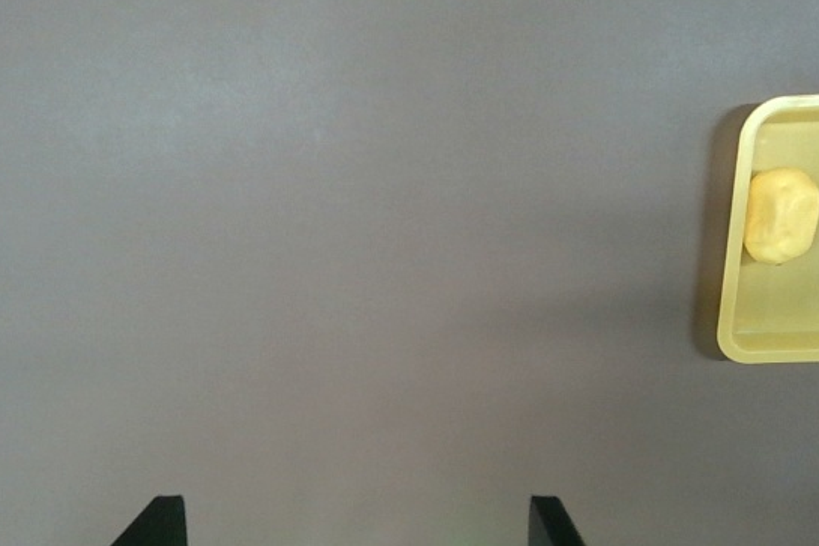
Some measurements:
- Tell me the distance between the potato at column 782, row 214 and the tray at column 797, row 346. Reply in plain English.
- I'd say 0.152 m.
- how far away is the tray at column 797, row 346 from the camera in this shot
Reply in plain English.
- I'd estimate 0.598 m.
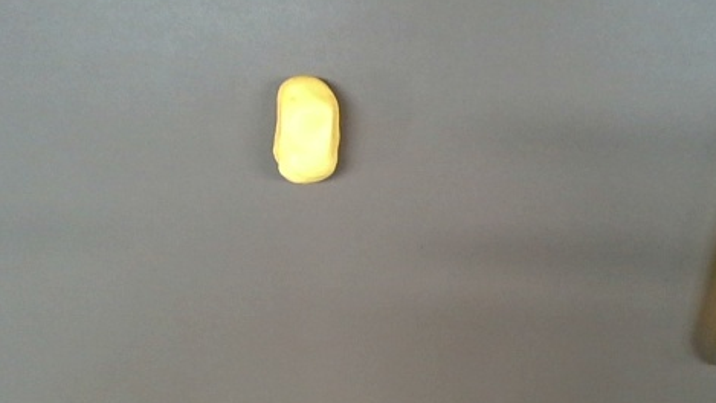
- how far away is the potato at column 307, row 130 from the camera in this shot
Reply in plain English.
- I'd estimate 0.502 m.
